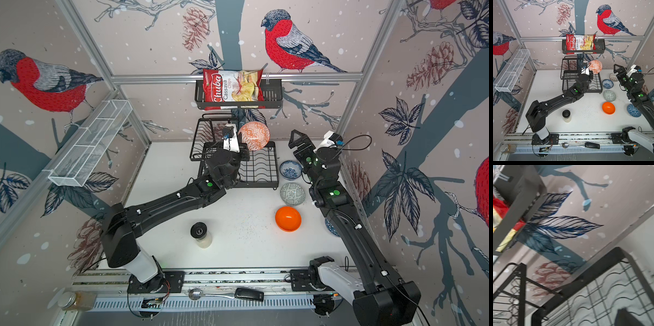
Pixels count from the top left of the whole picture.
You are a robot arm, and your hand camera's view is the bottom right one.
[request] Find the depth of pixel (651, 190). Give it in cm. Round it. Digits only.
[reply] 56
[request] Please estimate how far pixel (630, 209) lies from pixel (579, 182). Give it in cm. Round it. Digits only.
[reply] 19
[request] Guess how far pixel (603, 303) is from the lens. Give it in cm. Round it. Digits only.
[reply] 53
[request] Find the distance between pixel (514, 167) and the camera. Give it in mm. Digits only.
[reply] 382
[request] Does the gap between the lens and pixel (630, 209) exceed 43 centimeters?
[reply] yes
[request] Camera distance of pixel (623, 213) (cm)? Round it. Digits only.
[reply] 59
